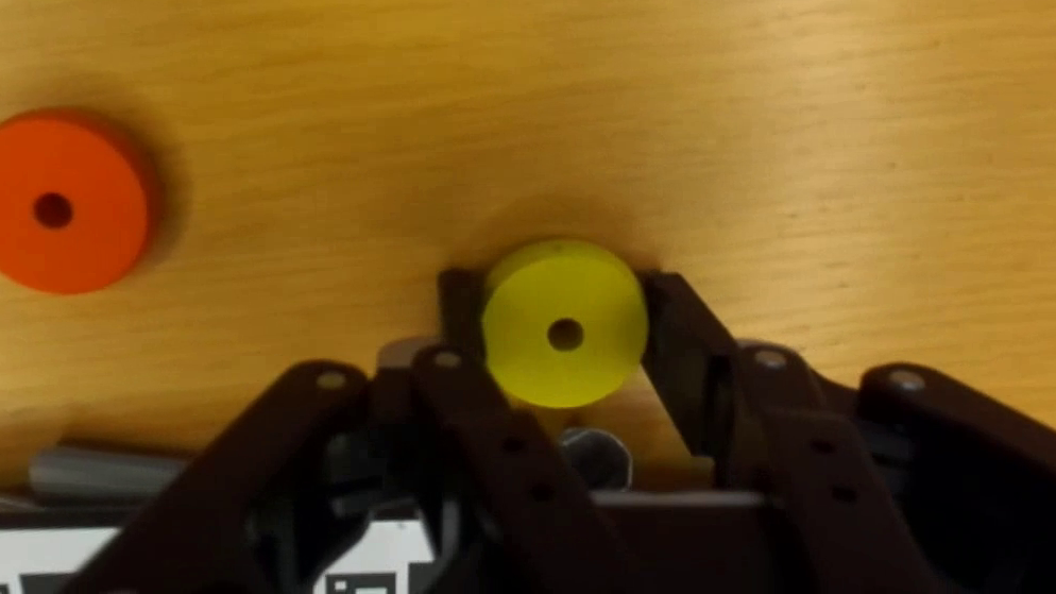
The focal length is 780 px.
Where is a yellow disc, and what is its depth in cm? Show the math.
Location: (566, 302)
Edge pixels: (563, 239), (563, 409)
Size in pixels = 409 - 239 = 170 px
Physical size ~ 3.7 cm
Distance = focal length * physical size / size in pixels = 780 * 3.7 / 170 = 17.0 cm
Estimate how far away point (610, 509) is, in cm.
9.4
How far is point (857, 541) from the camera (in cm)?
7.9
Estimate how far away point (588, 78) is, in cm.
16.0
